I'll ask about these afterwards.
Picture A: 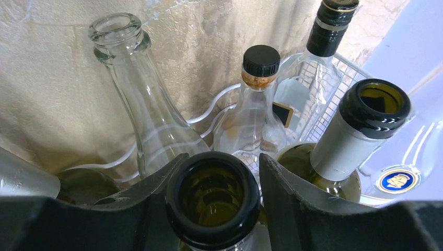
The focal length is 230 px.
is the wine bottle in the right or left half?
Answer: right
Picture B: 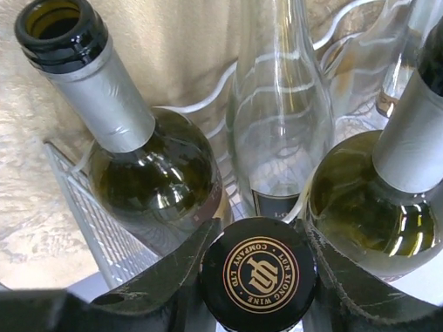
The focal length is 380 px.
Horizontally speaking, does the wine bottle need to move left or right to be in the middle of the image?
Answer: right
